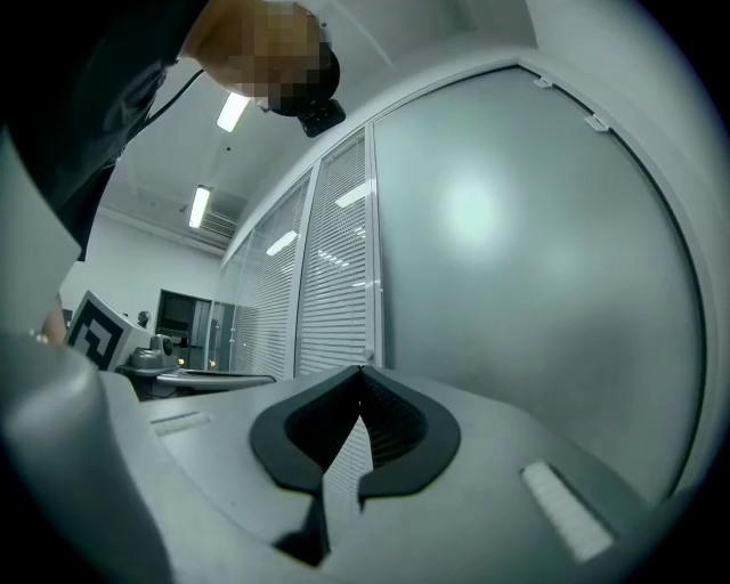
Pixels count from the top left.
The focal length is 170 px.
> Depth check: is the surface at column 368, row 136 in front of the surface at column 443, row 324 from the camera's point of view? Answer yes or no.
No.
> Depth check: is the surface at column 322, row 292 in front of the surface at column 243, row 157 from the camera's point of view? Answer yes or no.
Yes.
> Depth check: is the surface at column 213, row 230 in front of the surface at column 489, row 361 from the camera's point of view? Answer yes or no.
No.
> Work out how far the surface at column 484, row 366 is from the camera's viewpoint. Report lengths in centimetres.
29.8
